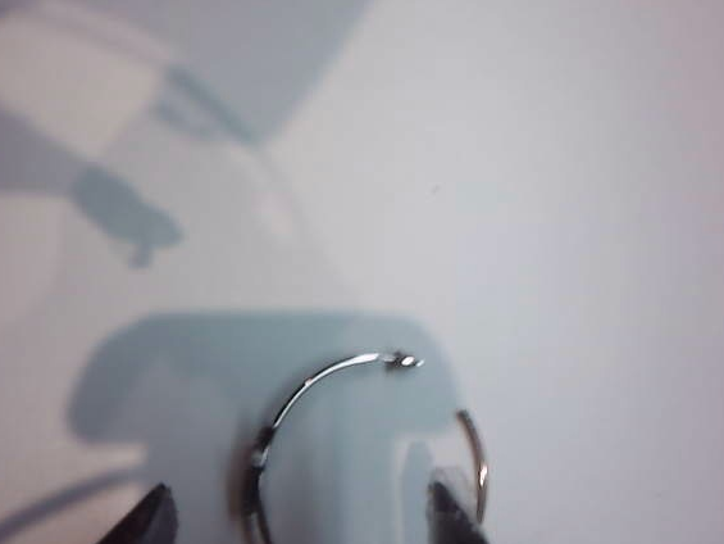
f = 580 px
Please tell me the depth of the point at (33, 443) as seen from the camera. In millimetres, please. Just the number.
124
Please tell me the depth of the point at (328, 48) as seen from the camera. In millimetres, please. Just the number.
161
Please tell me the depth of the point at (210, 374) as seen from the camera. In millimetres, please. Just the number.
134
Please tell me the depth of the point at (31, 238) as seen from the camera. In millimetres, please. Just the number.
134
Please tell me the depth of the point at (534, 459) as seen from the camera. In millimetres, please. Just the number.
145
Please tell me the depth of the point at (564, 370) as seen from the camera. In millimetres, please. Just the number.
152
